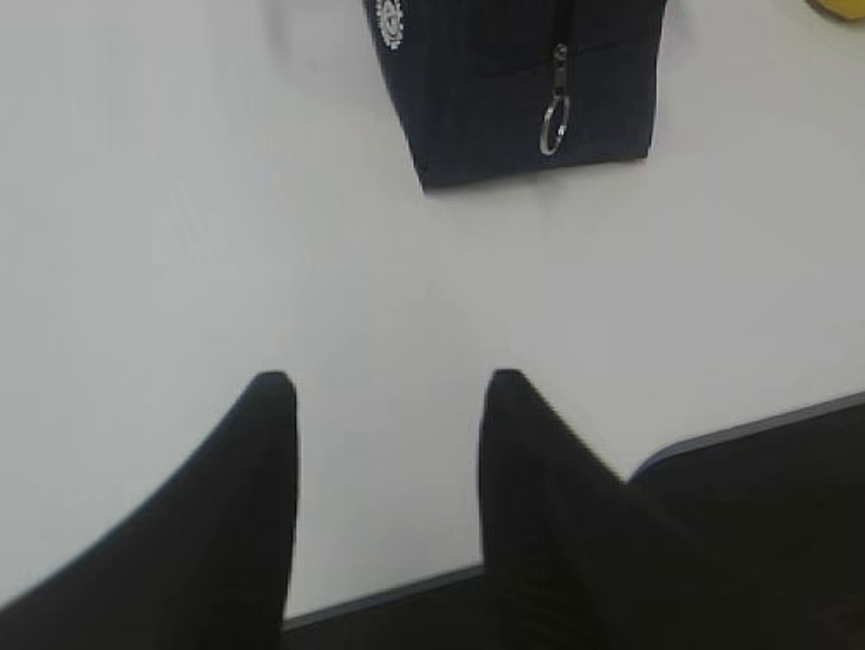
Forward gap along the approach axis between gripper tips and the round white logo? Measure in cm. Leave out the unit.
31.1
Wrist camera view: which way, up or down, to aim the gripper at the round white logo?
up
